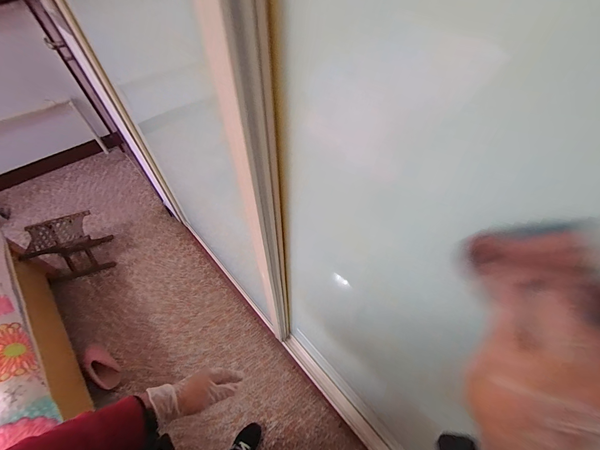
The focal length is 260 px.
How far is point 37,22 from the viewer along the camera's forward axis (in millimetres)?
1348

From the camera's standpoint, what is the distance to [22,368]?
727 millimetres

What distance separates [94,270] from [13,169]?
89.1 centimetres

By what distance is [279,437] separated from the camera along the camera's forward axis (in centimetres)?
102.4

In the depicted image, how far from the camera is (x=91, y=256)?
1.47 m

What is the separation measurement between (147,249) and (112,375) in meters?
0.66

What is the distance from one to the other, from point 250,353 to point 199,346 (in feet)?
0.79

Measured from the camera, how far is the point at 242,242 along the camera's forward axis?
1.45m

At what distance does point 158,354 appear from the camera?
115.9cm

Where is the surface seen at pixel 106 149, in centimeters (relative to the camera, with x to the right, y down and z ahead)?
(-143.8, -56.5, 190.2)

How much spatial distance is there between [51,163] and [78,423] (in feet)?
6.72

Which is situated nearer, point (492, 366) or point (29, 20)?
point (492, 366)

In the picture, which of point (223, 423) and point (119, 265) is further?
point (119, 265)

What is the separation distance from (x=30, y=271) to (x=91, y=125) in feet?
3.67

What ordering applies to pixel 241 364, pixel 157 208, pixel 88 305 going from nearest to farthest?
pixel 241 364 → pixel 88 305 → pixel 157 208

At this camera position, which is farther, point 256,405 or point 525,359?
point 256,405

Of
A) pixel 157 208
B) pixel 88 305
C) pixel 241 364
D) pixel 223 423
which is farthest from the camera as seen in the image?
pixel 157 208

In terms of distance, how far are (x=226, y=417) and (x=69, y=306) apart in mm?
965

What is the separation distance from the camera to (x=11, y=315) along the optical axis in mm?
817

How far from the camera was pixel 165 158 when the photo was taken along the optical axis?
6.149 ft

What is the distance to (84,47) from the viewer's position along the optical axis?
762mm

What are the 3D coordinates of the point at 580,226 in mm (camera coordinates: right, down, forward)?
(163, 1, 149)

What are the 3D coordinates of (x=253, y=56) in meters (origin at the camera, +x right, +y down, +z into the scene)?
(-0.045, -0.164, 0.248)
